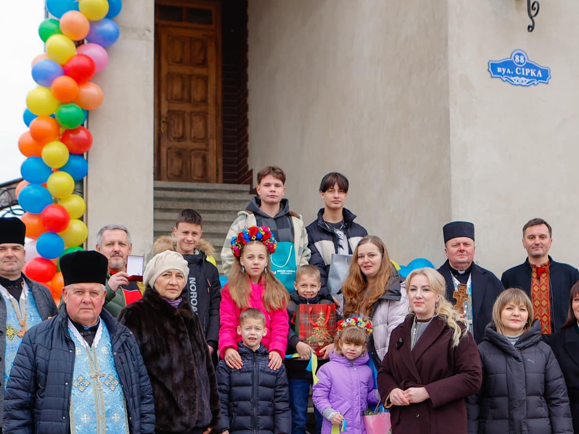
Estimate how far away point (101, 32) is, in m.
5.777
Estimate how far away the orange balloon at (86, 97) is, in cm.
571.1
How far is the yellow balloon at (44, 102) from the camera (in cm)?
562.9
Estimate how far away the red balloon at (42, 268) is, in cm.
552.7
